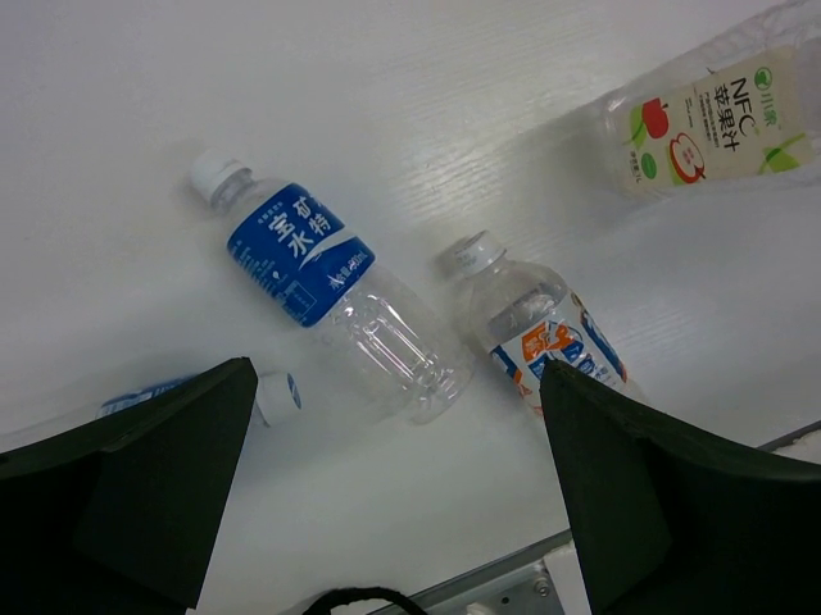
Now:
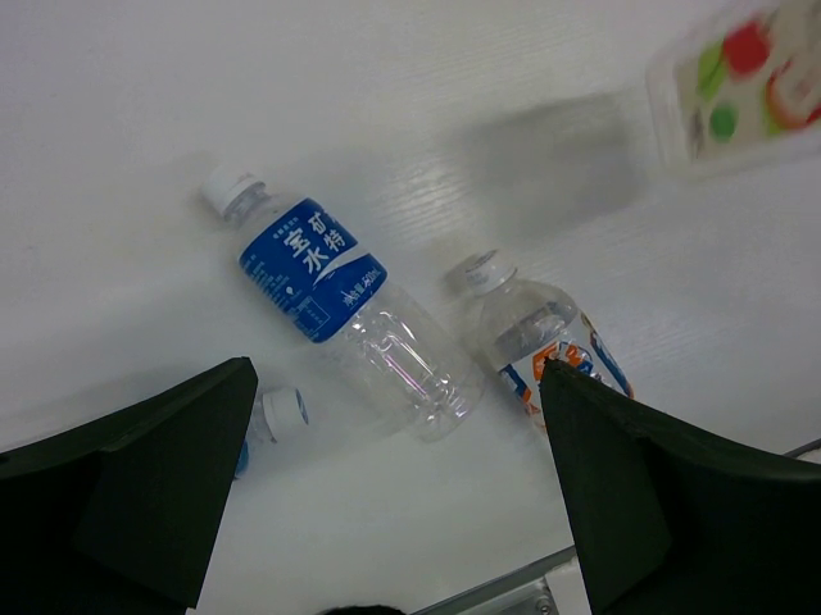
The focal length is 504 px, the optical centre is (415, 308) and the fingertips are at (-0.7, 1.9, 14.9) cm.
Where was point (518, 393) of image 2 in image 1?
[509, 375]
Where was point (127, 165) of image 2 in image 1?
[117, 155]
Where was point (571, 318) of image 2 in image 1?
[561, 298]
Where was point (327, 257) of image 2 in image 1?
[312, 240]
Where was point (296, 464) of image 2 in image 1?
[292, 449]
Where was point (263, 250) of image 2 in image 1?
[248, 235]
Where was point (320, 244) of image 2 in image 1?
[305, 228]
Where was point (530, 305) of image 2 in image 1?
[520, 286]
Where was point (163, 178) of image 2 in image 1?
[152, 167]
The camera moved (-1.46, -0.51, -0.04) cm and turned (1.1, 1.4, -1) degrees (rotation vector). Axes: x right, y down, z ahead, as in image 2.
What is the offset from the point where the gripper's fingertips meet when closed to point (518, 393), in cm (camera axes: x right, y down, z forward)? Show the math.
In image 1: (509, 375)
Lens distortion: small
With the camera's turn undone = (509, 375) rotated by (-1.1, -1.4, 1) degrees = (495, 386)
Disparity in x = 495 - 518 = -23 px
Pixels from centre = 495 - 415 = 80 px
Depth = (focal length · move right - pixels from centre · move ahead) / disparity = (504 · (-1.46) - 80 · (-0.04)) / (-23) = (-735.84 - (-3.2)) / (-23) = -732.64 / (-23) = 31.9 cm
Right of the camera = (x - centre x) · depth / focal length = (518 - 415) · 31.9 / 504 = 6.5 cm
Down from the camera = (y - centre y) · depth / focal length = (393 - 308) · 31.9 / 504 = 5.4 cm
Offset = (right, down, depth) - fingertips = (6.5, 5.4, 31.9) - (-0.7, 1.9, 14.9) = (7.2, 3.5, 17.0) cm
Between the fingers? no
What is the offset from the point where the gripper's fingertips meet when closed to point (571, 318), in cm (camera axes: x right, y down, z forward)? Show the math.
In image 1: (561, 298)
Lens distortion: small
With the camera's turn undone = (561, 298) rotated by (-1.1, -1.4, 1) degrees = (548, 310)
Disparity in x = 548 - 571 = -23 px
Pixels from centre = 548 - 415 = 133 px
Depth = (focal length · move right - pixels from centre · move ahead) / disparity = (504 · (-1.46) - 133 · (-0.04)) / (-23) = (-735.84 - (-5.32)) / (-23) = -730.52 / (-23) = 31.8 cm
Right of the camera = (x - centre x) · depth / focal length = (571 - 415) · 31.8 / 504 = 9.8 cm
Down from the camera = (y - centre y) · depth / focal length = (318 - 308) · 31.8 / 504 = 0.6 cm
Offset = (right, down, depth) - fingertips = (9.8, 0.6, 31.8) - (-0.7, 1.9, 14.9) = (10.5, -1.3, 16.9) cm
Between the fingers? no
